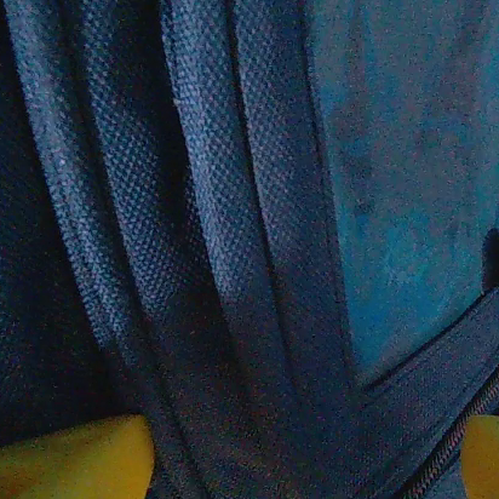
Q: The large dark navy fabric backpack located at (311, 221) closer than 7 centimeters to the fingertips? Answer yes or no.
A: Yes
